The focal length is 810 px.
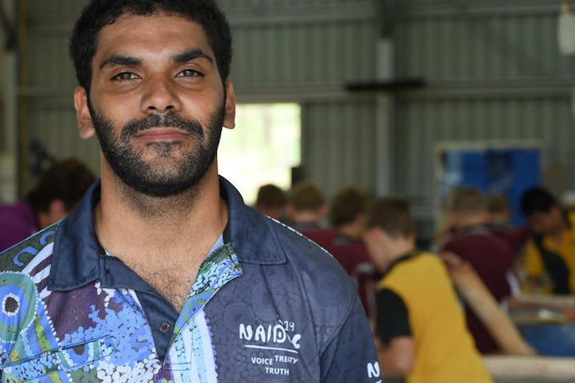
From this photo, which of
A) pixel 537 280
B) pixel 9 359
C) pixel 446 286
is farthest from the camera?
pixel 537 280

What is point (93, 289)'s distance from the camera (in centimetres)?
134

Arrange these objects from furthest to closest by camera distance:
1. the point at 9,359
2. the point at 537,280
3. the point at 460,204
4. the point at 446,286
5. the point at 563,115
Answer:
the point at 563,115, the point at 537,280, the point at 460,204, the point at 446,286, the point at 9,359

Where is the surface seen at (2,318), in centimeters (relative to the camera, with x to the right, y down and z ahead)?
(-46, 20, 130)

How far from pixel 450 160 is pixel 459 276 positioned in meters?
7.54

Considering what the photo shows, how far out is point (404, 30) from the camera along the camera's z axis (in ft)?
36.7

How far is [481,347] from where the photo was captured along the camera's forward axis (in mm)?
4001

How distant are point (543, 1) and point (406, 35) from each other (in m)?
1.86

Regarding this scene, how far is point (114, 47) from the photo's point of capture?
1429 mm

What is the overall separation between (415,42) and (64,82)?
5.11 meters

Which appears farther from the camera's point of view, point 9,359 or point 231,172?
point 231,172

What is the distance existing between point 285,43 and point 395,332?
29.5 feet

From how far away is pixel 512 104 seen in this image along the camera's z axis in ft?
35.7

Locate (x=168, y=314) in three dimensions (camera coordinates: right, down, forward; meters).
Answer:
(-0.20, 0.20, 1.35)

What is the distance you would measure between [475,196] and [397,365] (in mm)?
2156

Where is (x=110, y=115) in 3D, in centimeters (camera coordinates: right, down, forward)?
(-31, -13, 141)

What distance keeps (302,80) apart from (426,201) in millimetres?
2422

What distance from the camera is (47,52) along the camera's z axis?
11969 mm

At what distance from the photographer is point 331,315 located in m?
1.40

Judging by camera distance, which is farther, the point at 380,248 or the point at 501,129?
the point at 501,129

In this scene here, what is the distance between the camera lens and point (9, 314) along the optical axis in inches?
51.5

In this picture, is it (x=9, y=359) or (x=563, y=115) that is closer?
(x=9, y=359)

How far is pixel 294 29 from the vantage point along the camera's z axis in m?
11.4
